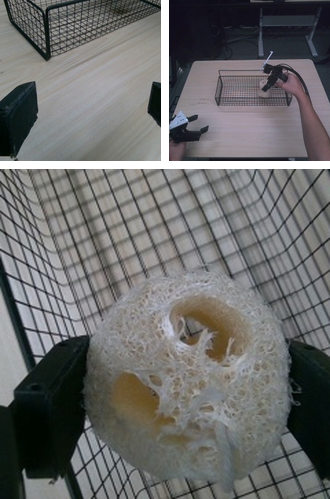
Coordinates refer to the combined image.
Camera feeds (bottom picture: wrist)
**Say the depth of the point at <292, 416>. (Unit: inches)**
The camera is 3.4 inches from the point at <292, 416>.

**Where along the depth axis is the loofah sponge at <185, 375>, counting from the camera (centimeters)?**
7.2 centimeters, roughly.

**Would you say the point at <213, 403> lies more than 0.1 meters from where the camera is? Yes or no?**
no

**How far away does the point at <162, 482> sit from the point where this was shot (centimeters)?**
Close to 19.2 centimeters.

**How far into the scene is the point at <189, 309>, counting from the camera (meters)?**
The point at <189, 309> sits about 0.077 meters away.

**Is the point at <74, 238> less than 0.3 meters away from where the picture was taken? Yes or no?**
yes

